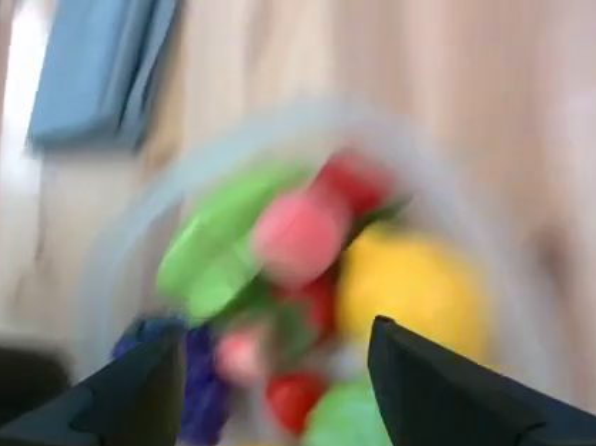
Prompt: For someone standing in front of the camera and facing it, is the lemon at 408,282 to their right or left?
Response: left

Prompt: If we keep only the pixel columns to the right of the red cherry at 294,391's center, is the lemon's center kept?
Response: yes

